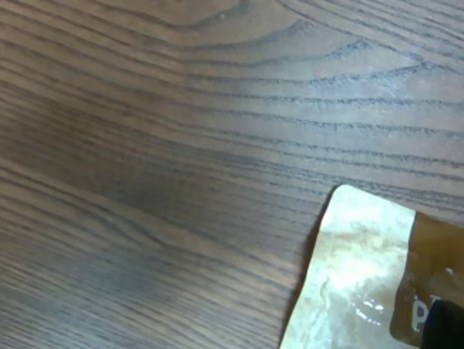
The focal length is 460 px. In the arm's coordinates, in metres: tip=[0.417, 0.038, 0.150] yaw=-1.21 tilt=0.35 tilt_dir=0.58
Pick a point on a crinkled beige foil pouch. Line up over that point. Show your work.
Crinkled beige foil pouch: at (397, 261)
Where the gripper would land: (192, 193)
Offset right in the image ~ 0.110 m
Offset up in the image ~ -0.033 m
Image right, in the arm's axes = (cos(yaw), sin(yaw)) = (cos(-1.21), sin(-1.21)) = (0.353, -0.936)
Image up, in the arm's axes = (-sin(yaw), cos(yaw)) = (0.936, 0.353)
Move = offset right * image right + offset up * image up = 0.110 * (0.353, -0.936) + (-0.033) * (0.936, 0.353) = (0.008, -0.115) m
Goal = tip + move = (0.417, 0.038) + (0.008, -0.115) = (0.425, -0.077) m
Distance to move = sqrt(0.008**2 + (-0.115)**2) = 0.115 m
Already lined up (within 0.02 m)? 0.115 >= 0.02, so no
